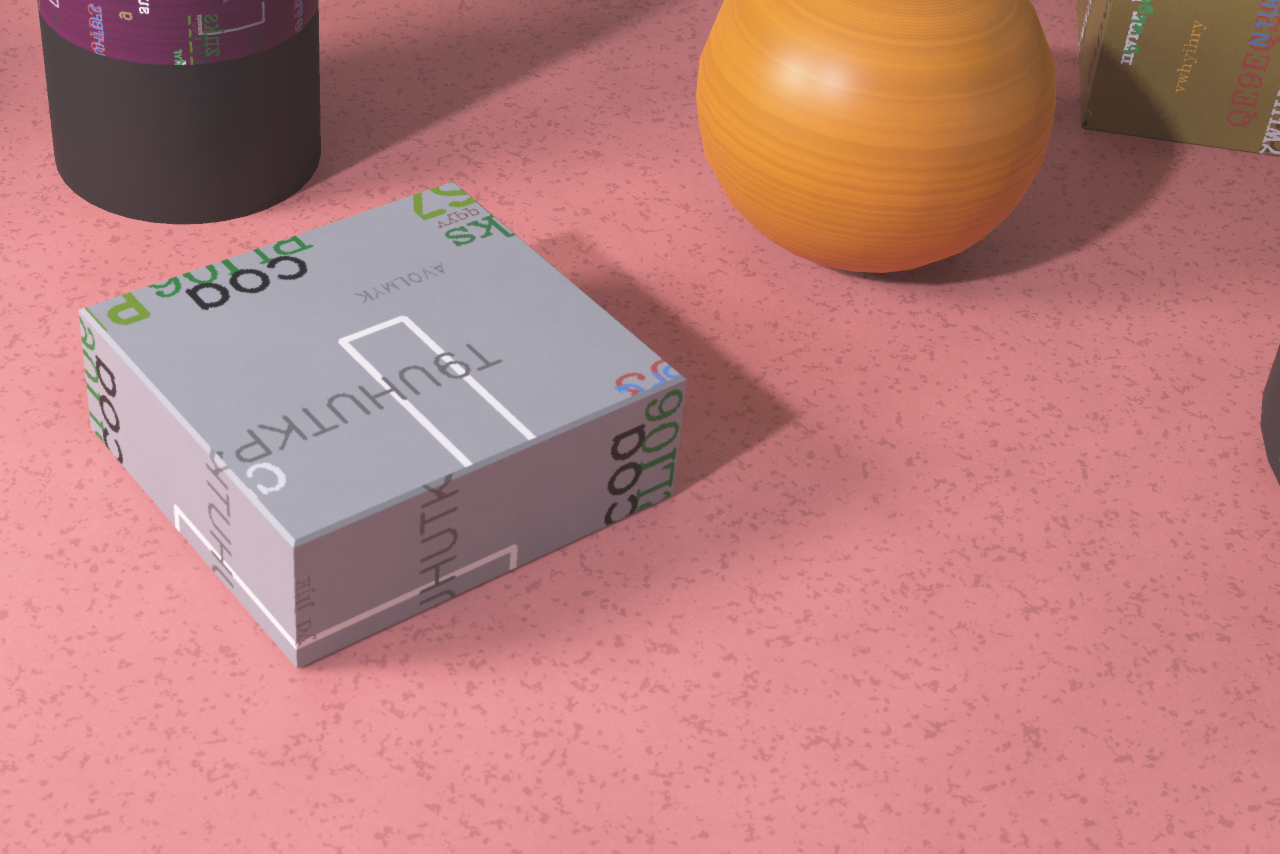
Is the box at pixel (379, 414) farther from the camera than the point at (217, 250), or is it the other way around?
Looking at the box at pixel (379, 414) and the point at (217, 250), the one further back is the point at (217, 250).
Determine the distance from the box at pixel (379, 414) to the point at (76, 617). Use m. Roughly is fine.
A straight line from the box at pixel (379, 414) to the point at (76, 617) would be 0.06 meters long.
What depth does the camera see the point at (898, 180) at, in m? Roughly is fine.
Along the camera's viewing axis, the point at (898, 180) is 0.44 meters out.
